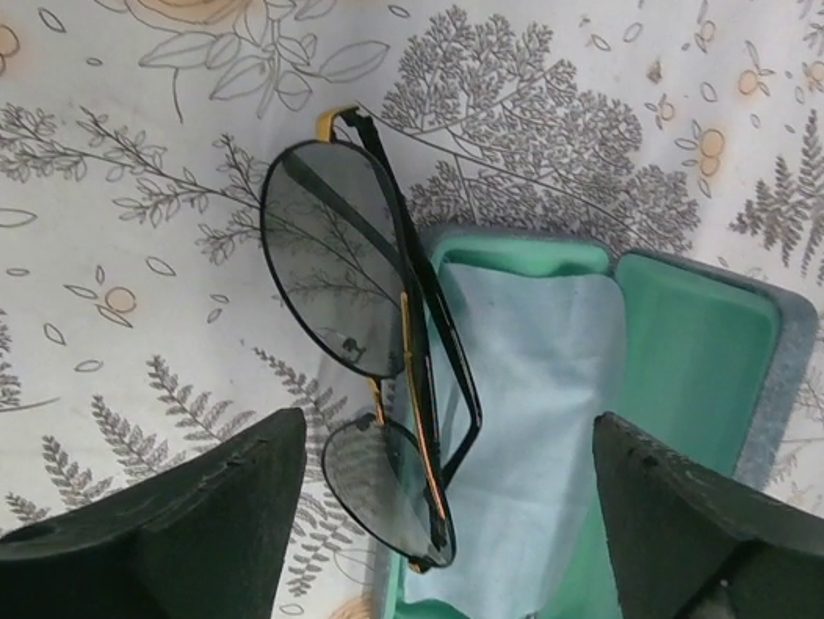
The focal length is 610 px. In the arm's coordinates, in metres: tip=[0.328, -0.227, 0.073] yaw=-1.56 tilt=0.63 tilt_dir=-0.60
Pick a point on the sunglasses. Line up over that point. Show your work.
Sunglasses: pixel (365, 340)
Spot straight below the gripper: (377, 345)
Offset right in the picture: about -0.003 m
Offset up in the picture: about 0.002 m
Picture right, in the arm's axes = (cos(yaw), sin(yaw)) = (cos(-1.56), sin(-1.56)) = (0.011, -1.000)
Picture up, in the arm's axes = (-sin(yaw), cos(yaw)) = (1.000, 0.011)
Move = offset right * picture right + offset up * picture up = -0.003 * (0.011, -1.000) + 0.002 * (1.000, 0.011) = (0.002, 0.003) m
Goal = tip + move = (0.328, -0.227) + (0.002, 0.003) = (0.330, -0.224) m
Length of the move = sqrt(0.002^2 + 0.003^2) = 0.004 m
Already lined up (within 0.02 m)? 0.004 < 0.02, so yes
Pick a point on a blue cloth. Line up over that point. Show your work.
Blue cloth: pixel (530, 387)
Spot straight below the gripper: (377, 345)
Offset right in the picture: about 0.050 m
Offset up in the picture: about -0.017 m
Picture right, in the arm's axes = (cos(yaw), sin(yaw)) = (cos(-1.56), sin(-1.56)) = (0.011, -1.000)
Picture up, in the arm's axes = (-sin(yaw), cos(yaw)) = (1.000, 0.011)
Move = offset right * picture right + offset up * picture up = 0.050 * (0.011, -1.000) + (-0.017) * (1.000, 0.011) = (-0.016, -0.050) m
Goal = tip + move = (0.328, -0.227) + (-0.016, -0.050) = (0.312, -0.277) m
Length of the move = sqrt((-0.016)^2 + (-0.050)^2) = 0.052 m
Already lined up (within 0.02 m)? 0.052 >= 0.02, so no
